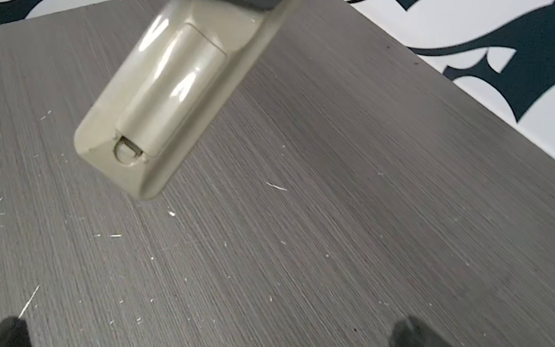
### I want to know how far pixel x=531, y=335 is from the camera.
39 centimetres

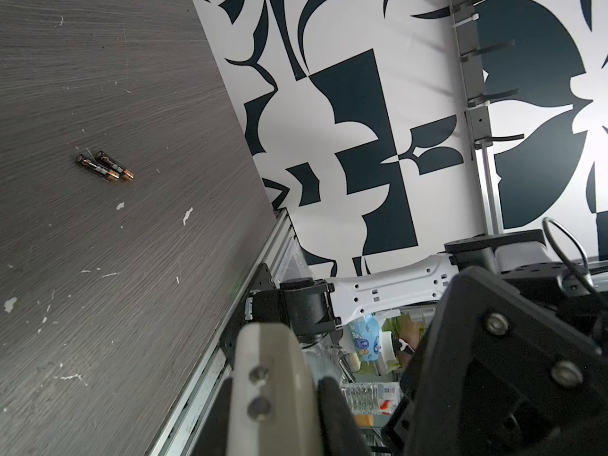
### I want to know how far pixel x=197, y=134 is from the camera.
50 centimetres

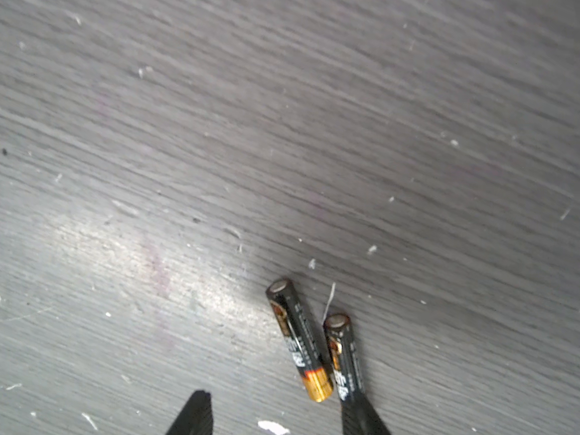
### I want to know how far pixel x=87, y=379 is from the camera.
14 centimetres

